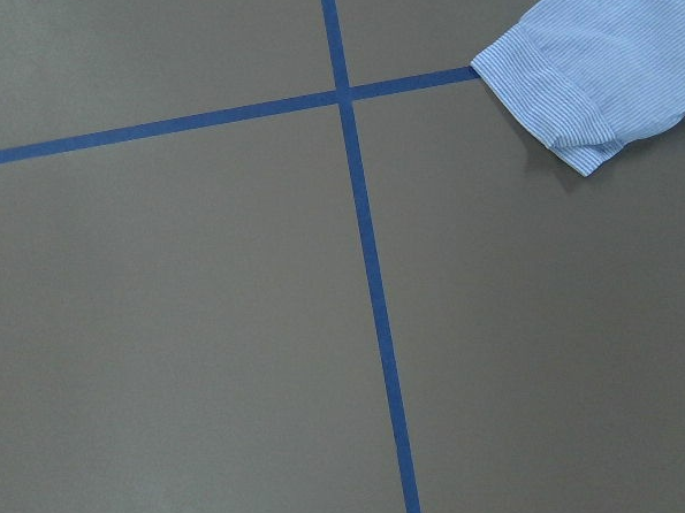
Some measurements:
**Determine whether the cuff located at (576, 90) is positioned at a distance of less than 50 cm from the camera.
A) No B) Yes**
B) Yes

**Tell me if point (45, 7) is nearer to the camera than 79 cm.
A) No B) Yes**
B) Yes

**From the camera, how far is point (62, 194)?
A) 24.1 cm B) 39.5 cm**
B) 39.5 cm

